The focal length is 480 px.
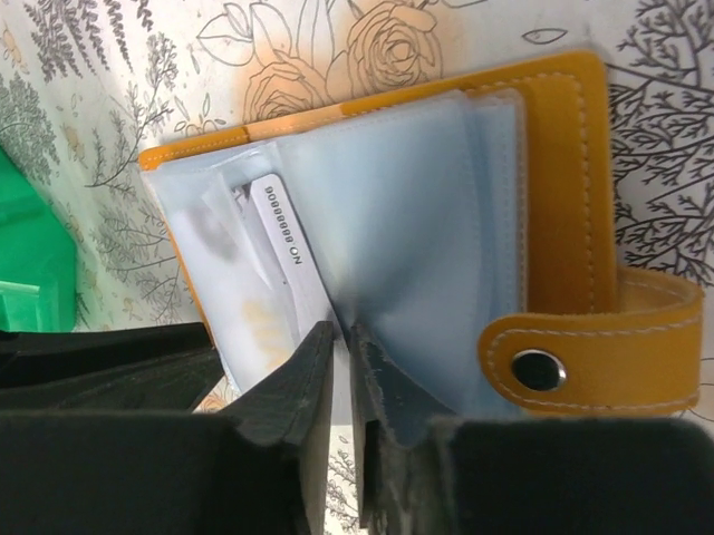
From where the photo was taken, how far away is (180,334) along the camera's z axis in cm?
20.4

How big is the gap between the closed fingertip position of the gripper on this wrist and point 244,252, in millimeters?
40

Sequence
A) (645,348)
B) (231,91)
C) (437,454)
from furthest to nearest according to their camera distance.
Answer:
(231,91) → (645,348) → (437,454)

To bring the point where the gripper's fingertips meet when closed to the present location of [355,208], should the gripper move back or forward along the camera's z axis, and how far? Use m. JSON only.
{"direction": "back", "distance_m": 0.027}

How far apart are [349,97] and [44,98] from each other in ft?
0.642

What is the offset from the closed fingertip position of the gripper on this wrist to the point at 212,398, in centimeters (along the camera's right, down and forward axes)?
(-7.1, 4.8, 9.9)

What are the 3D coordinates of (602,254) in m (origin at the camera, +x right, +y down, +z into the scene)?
(0.047, -0.002, 0.094)

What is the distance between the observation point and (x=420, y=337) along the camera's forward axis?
125 mm

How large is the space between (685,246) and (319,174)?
0.081m

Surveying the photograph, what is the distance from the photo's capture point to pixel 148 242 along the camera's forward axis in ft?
0.736

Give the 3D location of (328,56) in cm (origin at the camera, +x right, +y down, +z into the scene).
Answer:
(-0.7, -5.3, 12.2)

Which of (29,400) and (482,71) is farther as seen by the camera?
(29,400)

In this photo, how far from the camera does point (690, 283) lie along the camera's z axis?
88 mm

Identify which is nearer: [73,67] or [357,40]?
[357,40]

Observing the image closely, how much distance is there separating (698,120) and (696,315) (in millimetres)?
33

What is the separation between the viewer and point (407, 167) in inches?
4.26

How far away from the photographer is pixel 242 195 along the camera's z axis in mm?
143

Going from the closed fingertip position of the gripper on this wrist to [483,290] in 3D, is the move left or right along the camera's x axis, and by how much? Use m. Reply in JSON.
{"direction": "right", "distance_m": 0.033}

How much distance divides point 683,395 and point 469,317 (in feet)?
0.142

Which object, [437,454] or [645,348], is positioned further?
[645,348]

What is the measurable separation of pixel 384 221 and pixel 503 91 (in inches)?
1.54

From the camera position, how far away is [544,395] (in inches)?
3.57

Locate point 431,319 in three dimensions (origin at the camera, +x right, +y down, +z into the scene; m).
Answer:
(0.018, 0.013, 0.121)

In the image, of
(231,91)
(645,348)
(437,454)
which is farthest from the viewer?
(231,91)

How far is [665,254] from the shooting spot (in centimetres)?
9.2

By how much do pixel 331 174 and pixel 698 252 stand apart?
0.079 metres

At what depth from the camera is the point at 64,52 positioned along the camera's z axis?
0.674ft
